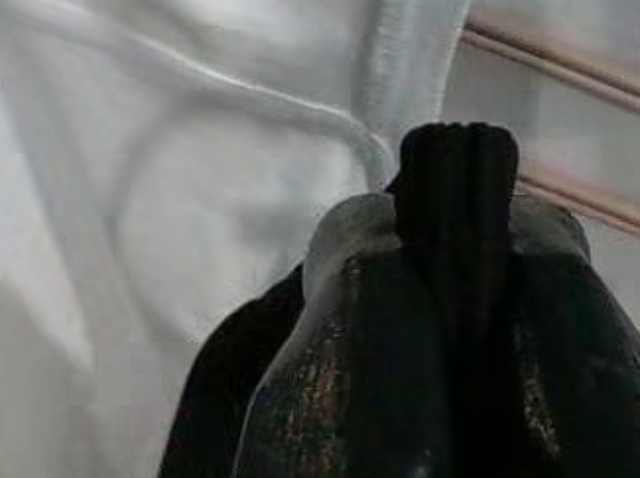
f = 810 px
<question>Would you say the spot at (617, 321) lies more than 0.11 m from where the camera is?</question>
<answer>no</answer>
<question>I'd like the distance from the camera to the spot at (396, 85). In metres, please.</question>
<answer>0.212</answer>
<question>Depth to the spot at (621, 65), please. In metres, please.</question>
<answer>0.205</answer>
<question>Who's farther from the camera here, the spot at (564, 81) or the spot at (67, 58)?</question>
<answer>spot at (67, 58)</answer>
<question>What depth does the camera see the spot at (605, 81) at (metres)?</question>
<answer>0.208</answer>
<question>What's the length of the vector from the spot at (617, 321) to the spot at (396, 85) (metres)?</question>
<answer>0.153</answer>
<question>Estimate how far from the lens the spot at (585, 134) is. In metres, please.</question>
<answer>0.220</answer>
